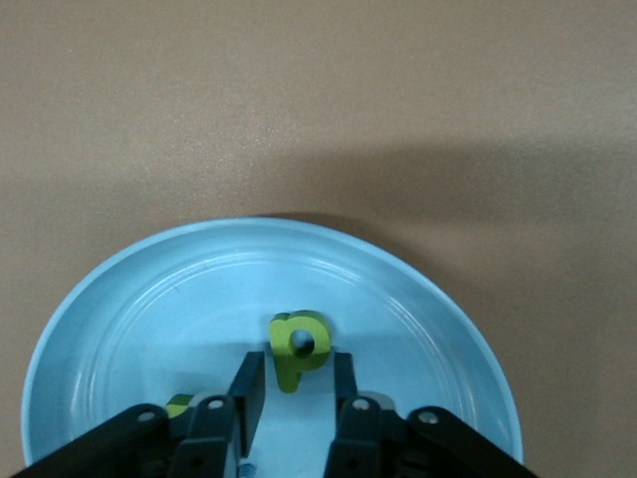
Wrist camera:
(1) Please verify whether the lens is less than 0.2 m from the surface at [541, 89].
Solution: yes
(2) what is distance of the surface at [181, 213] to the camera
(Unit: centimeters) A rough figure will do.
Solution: 16
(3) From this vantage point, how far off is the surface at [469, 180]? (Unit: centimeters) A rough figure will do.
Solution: 15
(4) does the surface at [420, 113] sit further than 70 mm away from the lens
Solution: yes
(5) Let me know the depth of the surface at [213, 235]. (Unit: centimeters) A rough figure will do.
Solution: 14
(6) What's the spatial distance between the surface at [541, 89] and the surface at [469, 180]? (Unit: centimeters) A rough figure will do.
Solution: 4
